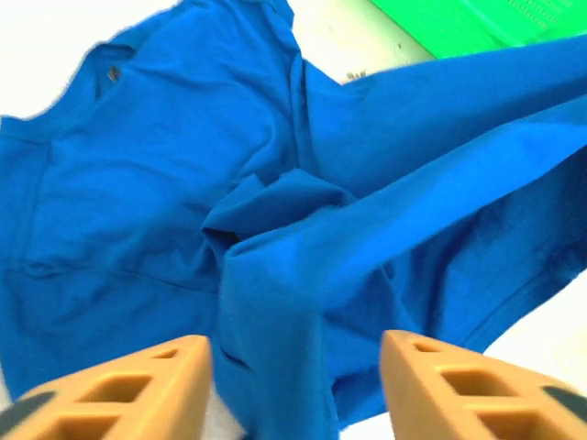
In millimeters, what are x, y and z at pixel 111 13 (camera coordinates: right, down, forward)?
(-228, -261, 452)

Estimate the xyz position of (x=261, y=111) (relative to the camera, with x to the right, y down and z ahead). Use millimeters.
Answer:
(-31, -117, 393)

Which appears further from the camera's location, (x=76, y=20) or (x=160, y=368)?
(x=76, y=20)

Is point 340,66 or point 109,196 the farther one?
point 340,66

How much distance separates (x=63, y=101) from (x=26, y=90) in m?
0.058

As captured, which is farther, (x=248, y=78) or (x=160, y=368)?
(x=248, y=78)

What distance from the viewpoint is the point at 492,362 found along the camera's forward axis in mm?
72

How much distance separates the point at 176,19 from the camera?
0.415 meters

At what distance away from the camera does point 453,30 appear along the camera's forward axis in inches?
17.54

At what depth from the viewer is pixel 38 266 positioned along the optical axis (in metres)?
0.297

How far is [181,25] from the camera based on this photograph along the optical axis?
1.360 feet

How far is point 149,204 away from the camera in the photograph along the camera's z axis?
0.326 m

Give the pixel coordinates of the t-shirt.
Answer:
(276, 276)

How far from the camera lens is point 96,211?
317mm

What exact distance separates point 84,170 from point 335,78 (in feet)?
1.028

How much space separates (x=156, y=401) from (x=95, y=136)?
348 mm

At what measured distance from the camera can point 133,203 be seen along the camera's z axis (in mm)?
323

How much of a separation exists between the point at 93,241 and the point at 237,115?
0.192m
